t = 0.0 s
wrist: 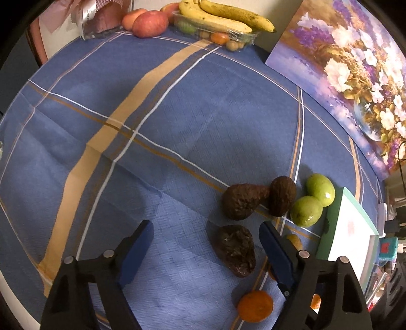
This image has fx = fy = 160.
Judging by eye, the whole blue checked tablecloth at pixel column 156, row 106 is 16 cm from the camera.
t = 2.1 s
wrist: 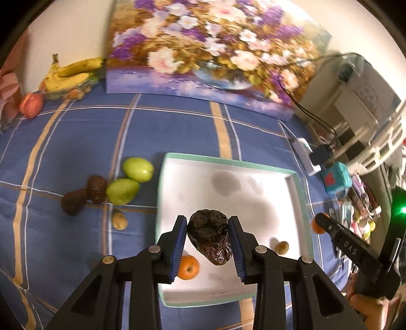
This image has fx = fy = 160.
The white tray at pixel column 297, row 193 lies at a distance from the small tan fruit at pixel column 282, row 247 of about 14 cm.
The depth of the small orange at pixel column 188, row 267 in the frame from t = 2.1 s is 17 cm.
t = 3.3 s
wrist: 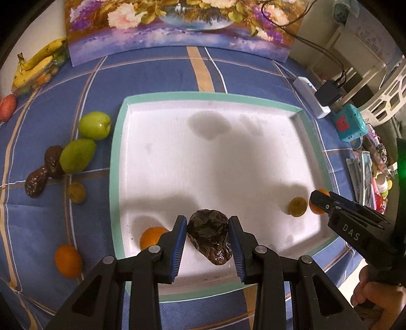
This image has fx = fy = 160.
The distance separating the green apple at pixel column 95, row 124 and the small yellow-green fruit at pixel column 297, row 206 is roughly 27 cm.
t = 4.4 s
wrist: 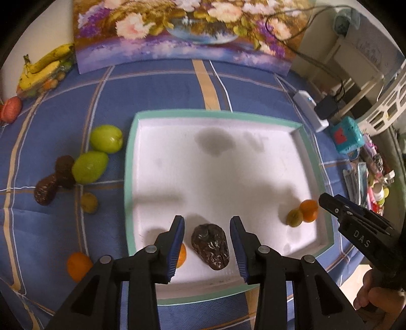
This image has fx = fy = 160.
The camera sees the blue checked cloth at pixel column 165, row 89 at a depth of 23 cm.
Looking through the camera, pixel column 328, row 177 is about 26 cm away.
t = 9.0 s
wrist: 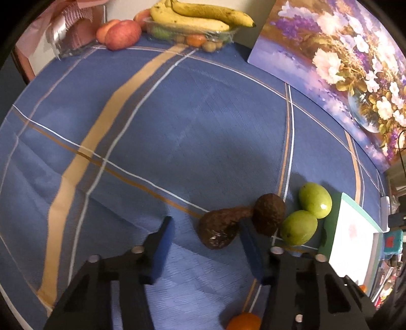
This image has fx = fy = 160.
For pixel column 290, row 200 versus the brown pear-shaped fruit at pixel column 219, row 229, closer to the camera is the brown pear-shaped fruit at pixel column 219, row 229.
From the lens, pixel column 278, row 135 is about 19 cm away.
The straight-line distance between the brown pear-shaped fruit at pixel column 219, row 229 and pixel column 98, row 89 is 24 cm.
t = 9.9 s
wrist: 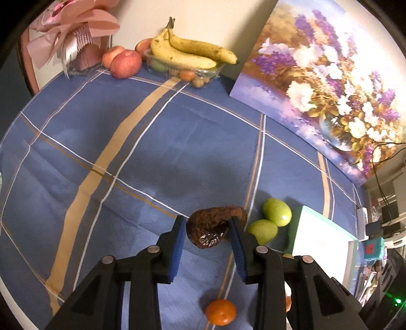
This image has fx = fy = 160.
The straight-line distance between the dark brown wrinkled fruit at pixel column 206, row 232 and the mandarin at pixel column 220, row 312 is 12 cm.
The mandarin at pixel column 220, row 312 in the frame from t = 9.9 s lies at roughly 13 cm from the camera.
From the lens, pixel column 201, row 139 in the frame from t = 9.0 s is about 16 cm away.
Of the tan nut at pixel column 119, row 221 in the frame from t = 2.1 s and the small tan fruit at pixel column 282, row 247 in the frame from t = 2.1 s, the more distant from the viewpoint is the small tan fruit.
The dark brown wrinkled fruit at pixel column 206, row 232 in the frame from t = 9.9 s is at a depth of 12 cm.
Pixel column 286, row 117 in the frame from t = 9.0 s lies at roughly 20 cm from the camera.
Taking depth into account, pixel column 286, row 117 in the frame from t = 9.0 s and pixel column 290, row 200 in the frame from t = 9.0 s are 13 cm apart.
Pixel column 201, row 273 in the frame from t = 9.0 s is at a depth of 13 cm.
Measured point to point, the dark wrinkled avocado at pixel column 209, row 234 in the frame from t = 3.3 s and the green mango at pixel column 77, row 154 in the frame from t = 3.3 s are 16 cm apart.
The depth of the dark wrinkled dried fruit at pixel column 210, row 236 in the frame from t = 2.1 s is 11 cm.
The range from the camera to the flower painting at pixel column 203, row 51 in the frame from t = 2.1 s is 28 cm.
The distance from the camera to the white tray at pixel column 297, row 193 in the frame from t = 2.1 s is 31 cm.
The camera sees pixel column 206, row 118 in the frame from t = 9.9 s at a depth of 27 cm.
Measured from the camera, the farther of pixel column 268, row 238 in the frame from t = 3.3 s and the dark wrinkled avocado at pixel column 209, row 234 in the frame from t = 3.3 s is pixel column 268, row 238 in the frame from t = 3.3 s.
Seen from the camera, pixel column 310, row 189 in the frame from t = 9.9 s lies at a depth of 28 cm.
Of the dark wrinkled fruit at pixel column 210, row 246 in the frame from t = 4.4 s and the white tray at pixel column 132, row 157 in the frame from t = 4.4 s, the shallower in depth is the dark wrinkled fruit.
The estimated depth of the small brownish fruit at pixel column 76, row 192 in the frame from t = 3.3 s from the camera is 13 cm.
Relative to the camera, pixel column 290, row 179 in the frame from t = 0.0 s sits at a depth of 15 cm.
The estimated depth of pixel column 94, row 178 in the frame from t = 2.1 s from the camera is 19 cm.
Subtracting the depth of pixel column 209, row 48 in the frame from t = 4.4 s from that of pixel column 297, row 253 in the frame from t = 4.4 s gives -8 cm.
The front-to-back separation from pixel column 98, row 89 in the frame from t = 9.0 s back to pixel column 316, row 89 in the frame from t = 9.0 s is 7 cm.
